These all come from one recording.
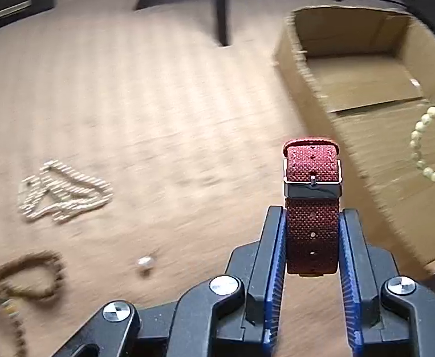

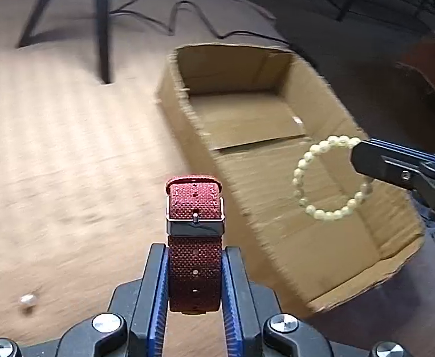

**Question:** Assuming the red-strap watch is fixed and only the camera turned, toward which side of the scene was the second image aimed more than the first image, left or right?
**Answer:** right

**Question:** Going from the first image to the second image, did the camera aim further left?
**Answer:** no

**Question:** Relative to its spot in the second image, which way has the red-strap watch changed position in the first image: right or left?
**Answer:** right

